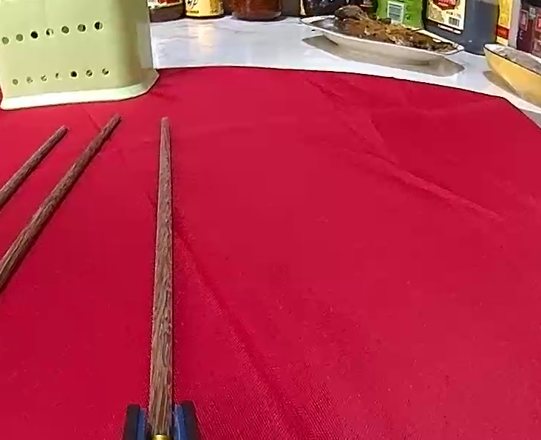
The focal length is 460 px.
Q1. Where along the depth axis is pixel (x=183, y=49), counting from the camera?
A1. 21.2 inches

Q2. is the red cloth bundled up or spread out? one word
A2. spread

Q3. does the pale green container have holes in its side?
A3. yes, there are rows of small holes in its side.

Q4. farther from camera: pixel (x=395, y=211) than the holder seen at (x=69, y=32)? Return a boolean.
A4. false

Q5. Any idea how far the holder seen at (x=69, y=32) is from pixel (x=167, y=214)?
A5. 8.7 inches

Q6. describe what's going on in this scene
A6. a gripper at the bottom edge is lined up with a brown wooden chopstick over a red cloth, with two more sticks off to the left. a light green holder stands at the upper left. behind the cloth is a pale surface with a plate of dark food, part of a yellow bowl, and assorted jars and bottles.

